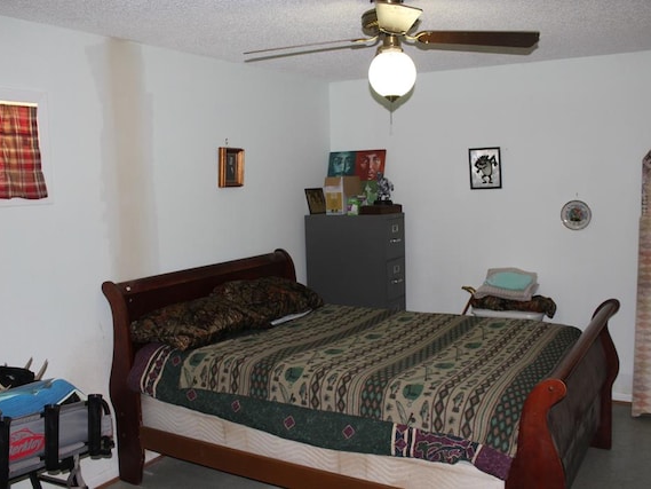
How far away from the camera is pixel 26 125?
3096mm

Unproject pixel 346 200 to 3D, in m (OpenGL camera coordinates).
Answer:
(0.16, 0.34, -5.03)

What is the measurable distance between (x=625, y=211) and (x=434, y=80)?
1.70 meters

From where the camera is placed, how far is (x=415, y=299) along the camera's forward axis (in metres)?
5.23

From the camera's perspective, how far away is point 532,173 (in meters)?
4.66

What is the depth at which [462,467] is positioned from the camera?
257 cm

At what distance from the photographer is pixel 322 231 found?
4.97m

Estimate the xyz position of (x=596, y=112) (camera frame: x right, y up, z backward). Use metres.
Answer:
(1.89, 0.92, -4.40)

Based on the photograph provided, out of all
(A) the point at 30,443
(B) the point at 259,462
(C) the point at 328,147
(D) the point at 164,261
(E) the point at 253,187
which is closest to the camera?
(A) the point at 30,443

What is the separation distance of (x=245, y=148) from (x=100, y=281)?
57.7 inches

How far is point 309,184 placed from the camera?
204 inches

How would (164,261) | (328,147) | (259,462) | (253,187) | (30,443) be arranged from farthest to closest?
(328,147), (253,187), (164,261), (259,462), (30,443)

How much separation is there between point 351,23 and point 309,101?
1893 mm

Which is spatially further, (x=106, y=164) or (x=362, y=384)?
(x=106, y=164)

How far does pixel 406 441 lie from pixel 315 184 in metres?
2.94

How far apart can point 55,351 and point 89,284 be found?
1.24 feet

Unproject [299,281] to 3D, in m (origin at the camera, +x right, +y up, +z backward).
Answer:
(-0.21, -0.29, -5.07)

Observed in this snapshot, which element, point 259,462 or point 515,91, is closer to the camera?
point 259,462

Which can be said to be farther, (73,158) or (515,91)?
(515,91)

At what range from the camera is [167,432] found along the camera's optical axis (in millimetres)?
3410

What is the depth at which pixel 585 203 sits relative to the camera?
14.7 feet

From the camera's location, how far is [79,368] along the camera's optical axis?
134 inches

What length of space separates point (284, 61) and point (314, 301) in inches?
64.2
